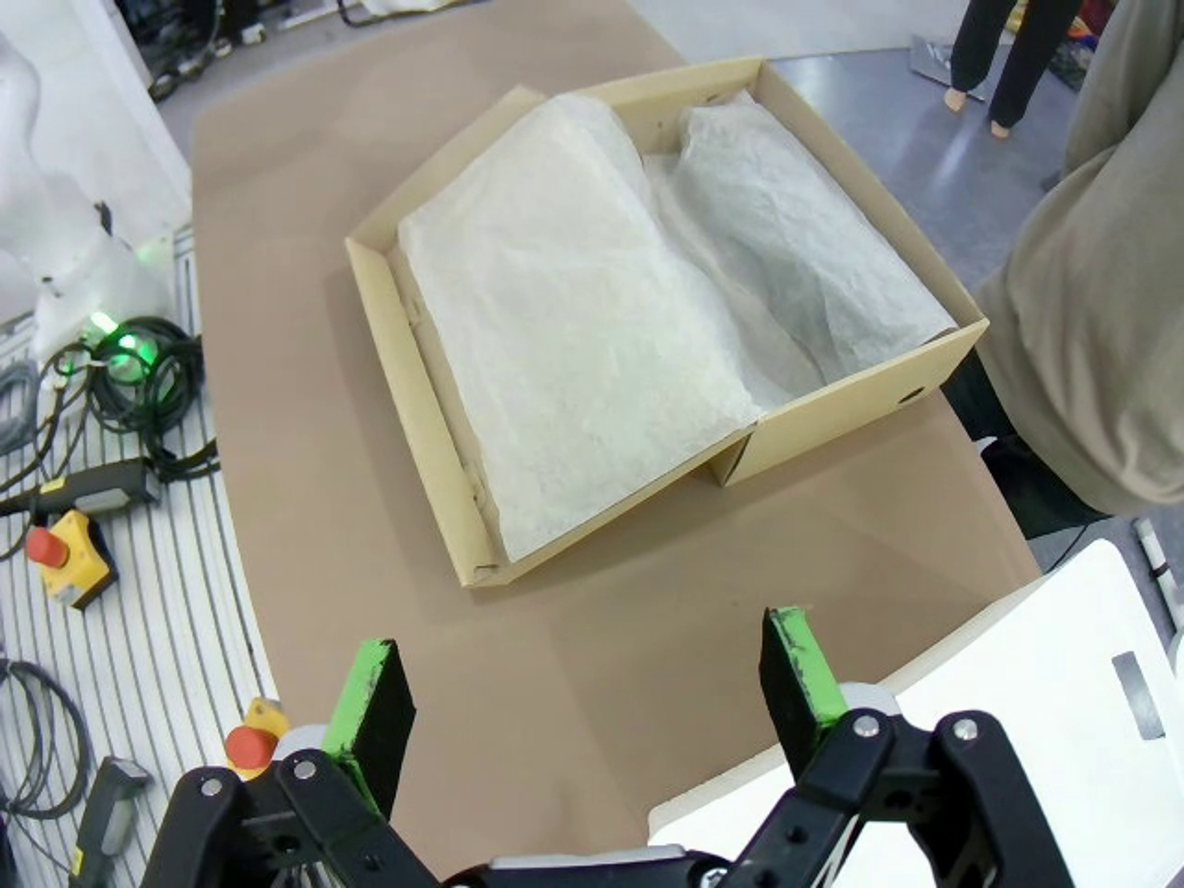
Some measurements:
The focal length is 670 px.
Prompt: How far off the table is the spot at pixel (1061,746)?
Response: 8.5 cm

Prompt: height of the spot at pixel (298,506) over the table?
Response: 0.0 cm

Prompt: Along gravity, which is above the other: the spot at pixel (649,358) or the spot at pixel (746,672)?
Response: The spot at pixel (649,358)

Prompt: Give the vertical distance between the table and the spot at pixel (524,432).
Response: 4.1 cm

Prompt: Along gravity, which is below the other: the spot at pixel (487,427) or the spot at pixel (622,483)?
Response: The spot at pixel (487,427)

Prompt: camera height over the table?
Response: 47.1 cm

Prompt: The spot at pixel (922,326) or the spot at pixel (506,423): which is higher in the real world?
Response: The spot at pixel (922,326)

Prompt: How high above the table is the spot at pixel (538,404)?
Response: 5.2 cm

